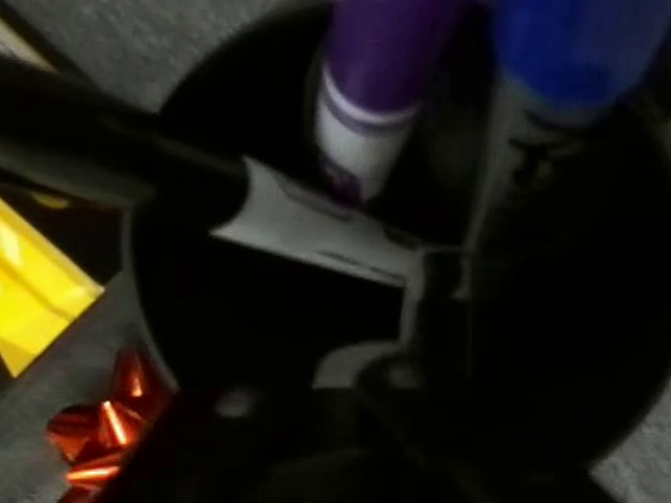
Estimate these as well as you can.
### Say the depth of point <476, 239>. Give it in centimetres. Format: JSON
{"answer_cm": 16.3}

### Say the depth of point <233, 3>. Give it in centimetres. Format: JSON
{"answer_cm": 24.9}

### Say the depth of point <289, 242>. Give it in centimetres. Format: JSON
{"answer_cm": 15.9}

### Say the depth of point <67, 53>. Give it in centimetres. Format: JSON
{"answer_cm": 26.6}

